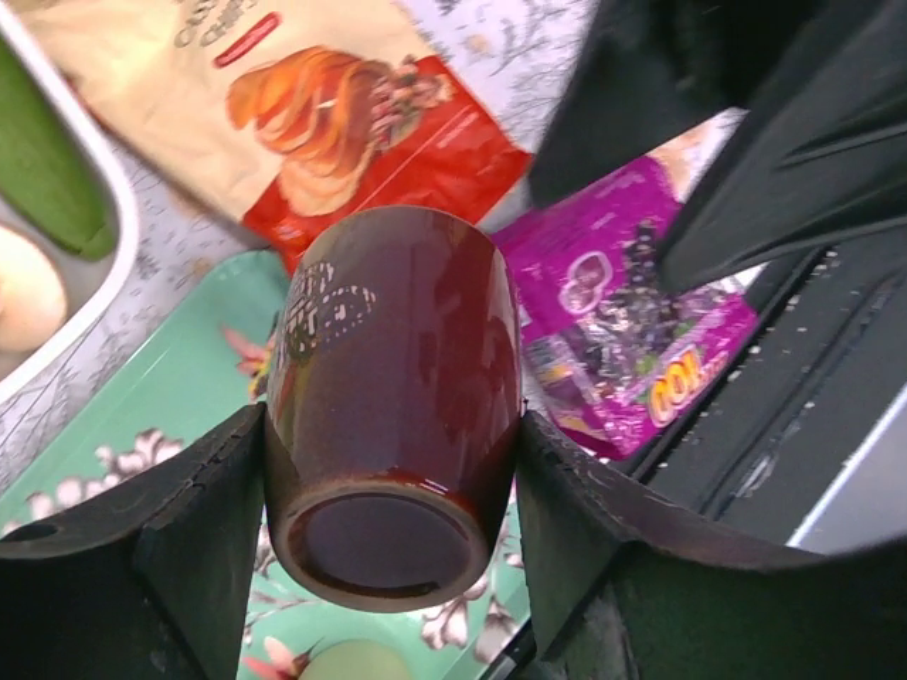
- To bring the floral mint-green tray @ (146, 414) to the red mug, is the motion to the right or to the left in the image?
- right
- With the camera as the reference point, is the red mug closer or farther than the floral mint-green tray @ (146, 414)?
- closer
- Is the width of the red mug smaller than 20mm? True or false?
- false
